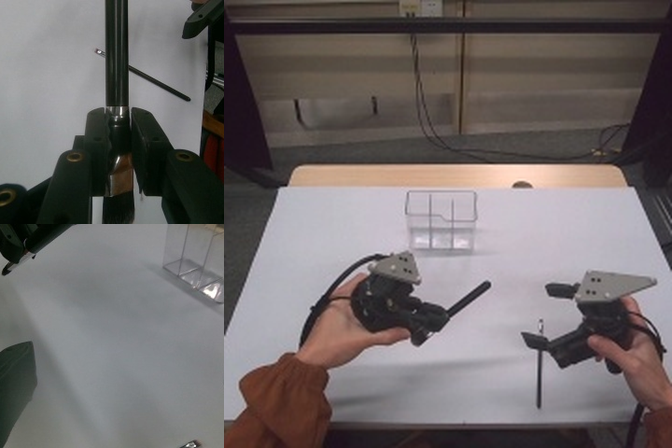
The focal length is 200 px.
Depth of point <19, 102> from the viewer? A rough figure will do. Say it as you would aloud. twenty-three centimetres
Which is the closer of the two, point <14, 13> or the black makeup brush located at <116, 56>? the black makeup brush located at <116, 56>
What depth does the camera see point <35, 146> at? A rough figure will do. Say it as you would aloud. twenty centimetres
